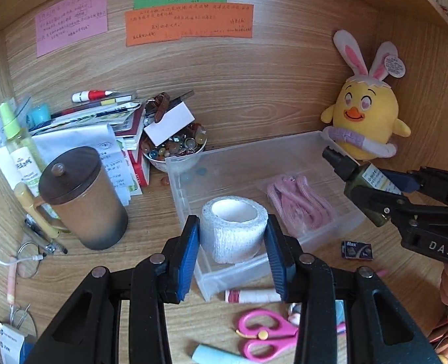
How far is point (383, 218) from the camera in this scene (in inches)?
4.90

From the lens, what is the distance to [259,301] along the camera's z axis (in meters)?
0.187

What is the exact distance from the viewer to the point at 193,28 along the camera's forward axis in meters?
0.248

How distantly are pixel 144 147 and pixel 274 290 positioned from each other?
0.266 metres

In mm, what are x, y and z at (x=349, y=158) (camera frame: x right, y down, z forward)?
(117, -20, 162)

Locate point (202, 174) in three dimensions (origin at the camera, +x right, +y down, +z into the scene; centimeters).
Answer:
(-3.0, -1.0, 28.6)

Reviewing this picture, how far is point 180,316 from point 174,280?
157 mm

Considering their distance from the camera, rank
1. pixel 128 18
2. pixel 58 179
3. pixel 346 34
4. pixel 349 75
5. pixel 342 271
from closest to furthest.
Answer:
pixel 342 271, pixel 58 179, pixel 128 18, pixel 346 34, pixel 349 75

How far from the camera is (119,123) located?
0.665ft

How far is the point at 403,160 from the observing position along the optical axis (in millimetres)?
317

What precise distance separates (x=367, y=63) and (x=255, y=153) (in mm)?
391

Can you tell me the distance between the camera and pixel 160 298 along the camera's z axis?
63mm

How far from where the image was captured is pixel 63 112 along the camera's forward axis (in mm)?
226

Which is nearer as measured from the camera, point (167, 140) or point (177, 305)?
point (177, 305)

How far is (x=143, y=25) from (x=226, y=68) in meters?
0.164

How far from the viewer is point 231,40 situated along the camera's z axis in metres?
0.276

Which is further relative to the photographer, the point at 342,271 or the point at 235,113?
the point at 235,113
